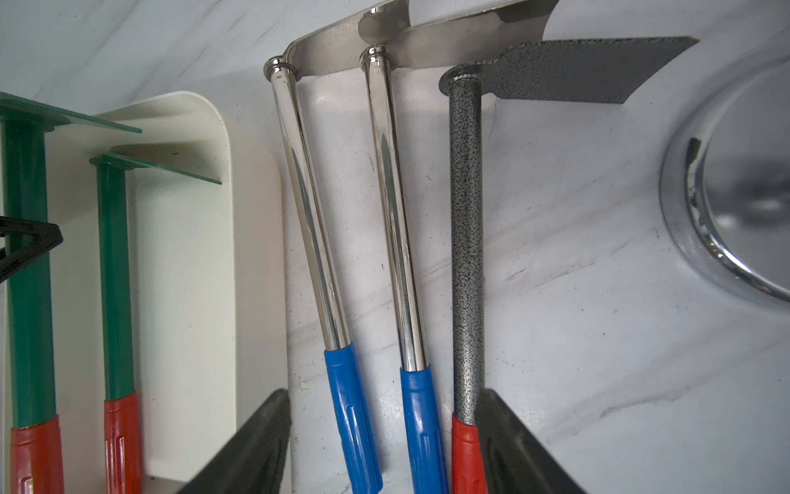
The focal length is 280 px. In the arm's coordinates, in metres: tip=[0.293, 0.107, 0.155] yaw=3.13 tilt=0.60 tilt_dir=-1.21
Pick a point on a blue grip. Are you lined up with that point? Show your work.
Blue grip: at (352, 415)
Spot straight below the gripper: (426, 332)
Offset right in the picture ≈ -0.058 m
Offset up in the picture ≈ -0.063 m
Picture right, in the arm's axes = (cos(yaw), sin(yaw)) = (cos(3.13), sin(3.13)) = (-1.000, 0.012)
Picture up, in the arm's axes = (-sin(yaw), cos(yaw)) = (-0.012, -1.000)
Move = offset right × picture right + offset up × picture up = -0.058 × (-1.000, 0.012) + (-0.063) × (-0.012, -1.000) = (0.059, 0.062) m
New position = tip + move = (0.293, 0.107) + (0.059, 0.062) = (0.352, 0.169) m
Distance to move = √(0.059² + 0.062²) = 0.086 m
Lined up (within 0.02 m)? 0.086 ≥ 0.02, so no
